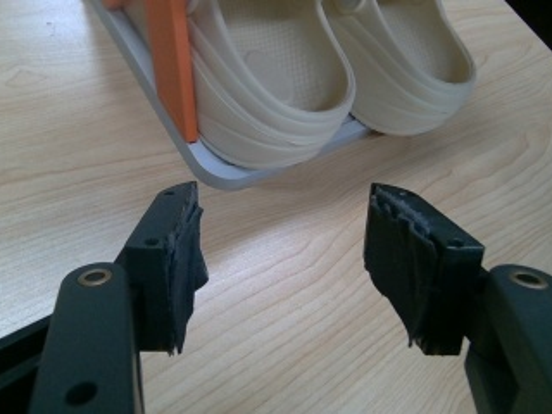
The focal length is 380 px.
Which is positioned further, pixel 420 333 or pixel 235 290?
pixel 235 290

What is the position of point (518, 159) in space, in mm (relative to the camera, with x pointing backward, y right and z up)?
(-362, 223, 44)

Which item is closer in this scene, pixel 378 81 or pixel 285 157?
pixel 285 157

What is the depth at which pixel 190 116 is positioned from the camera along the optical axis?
20.0 centimetres

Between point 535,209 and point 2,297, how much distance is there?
38.7 centimetres

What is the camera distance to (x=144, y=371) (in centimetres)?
16.0

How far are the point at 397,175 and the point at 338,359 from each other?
14.6 centimetres

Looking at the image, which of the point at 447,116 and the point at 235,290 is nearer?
the point at 235,290

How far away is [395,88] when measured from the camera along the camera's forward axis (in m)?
0.244

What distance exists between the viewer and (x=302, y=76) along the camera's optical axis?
22.2 centimetres

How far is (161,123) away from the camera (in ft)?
0.725

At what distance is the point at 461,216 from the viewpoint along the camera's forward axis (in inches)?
11.53

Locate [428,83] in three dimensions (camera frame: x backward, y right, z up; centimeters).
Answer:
(-23.8, 9.4, 7.6)

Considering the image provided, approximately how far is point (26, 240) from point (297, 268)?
138mm

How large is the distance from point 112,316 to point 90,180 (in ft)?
0.491

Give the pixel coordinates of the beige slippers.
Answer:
(269, 78)

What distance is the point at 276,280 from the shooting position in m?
0.206

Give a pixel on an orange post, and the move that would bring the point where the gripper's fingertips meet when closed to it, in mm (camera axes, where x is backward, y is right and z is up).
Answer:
(169, 59), offset (-76, -56, 78)

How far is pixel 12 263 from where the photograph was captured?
0.156m
